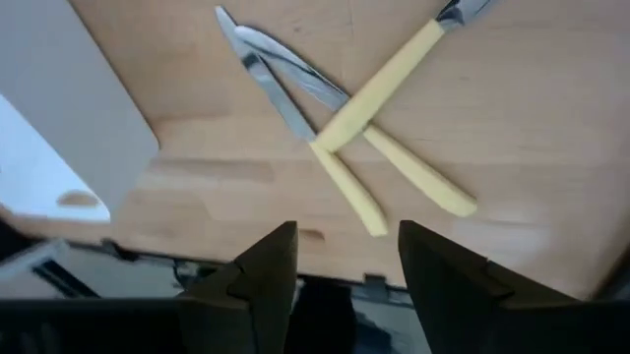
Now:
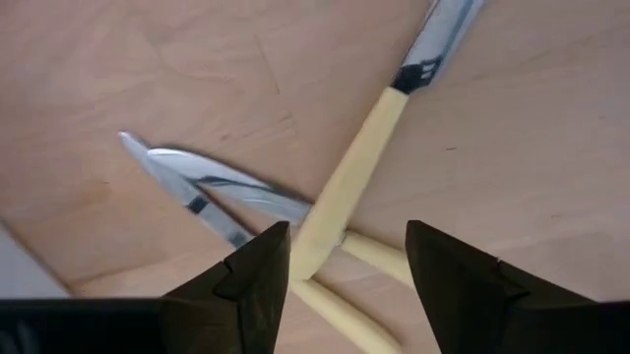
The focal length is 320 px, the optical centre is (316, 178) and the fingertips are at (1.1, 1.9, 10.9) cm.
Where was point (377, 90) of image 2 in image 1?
[424, 19]
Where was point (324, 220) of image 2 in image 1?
[355, 112]
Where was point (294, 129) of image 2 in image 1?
[352, 35]
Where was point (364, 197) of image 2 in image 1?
[389, 101]
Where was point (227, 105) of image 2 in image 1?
[306, 3]
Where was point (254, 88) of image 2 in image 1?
out of view
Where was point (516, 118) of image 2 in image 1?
[522, 67]
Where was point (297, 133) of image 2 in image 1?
[353, 38]
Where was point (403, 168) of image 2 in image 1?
[425, 85]
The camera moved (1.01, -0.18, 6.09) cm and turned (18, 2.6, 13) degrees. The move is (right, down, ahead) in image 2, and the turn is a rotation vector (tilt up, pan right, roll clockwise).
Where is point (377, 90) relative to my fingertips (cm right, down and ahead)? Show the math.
Match in image 1: (424, 19)
Lens distortion: small, but the point shifts too little to triangulate reliably
Depth by eye ≈ 14.2 cm
Right of the camera = (x - centre x) * depth / focal length = (377 - 316) * 14.2 / 320 = 2.7 cm
Down from the camera = (y - centre y) * depth / focal length = (90 - 178) * 14.2 / 320 = -3.9 cm
From the fingertips = (right, down, depth) - fingertips = (2.7, -3.9, 14.2) - (1.1, 1.9, 10.9) = (1.6, -5.8, 3.3) cm
Is that point where the fingertips would close? no
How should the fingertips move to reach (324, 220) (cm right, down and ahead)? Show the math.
Match in image 1: (355, 112)
Lens distortion: small, but the point shifts too little to triangulate reliably
Depth by eye ≈ 16.9 cm
Right of the camera = (x - centre x) * depth / focal length = (324 - 316) * 16.9 / 320 = 0.4 cm
Down from the camera = (y - centre y) * depth / focal length = (220 - 178) * 16.9 / 320 = 2.2 cm
From the fingertips = (right, down, depth) - fingertips = (0.4, 2.2, 16.9) - (1.1, 1.9, 10.9) = (-0.7, 0.3, 6.0) cm
Is that point where the fingertips would close? no
